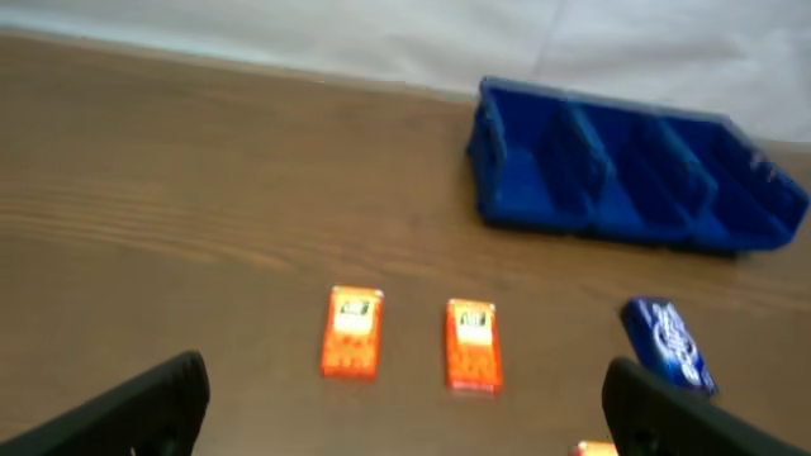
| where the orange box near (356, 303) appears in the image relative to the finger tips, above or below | above |
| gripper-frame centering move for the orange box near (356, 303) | 0.041 metres left, 0.111 metres down |
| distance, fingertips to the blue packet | 0.295 metres |
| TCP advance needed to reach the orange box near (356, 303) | 0.175 metres |
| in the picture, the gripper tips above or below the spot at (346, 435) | above |
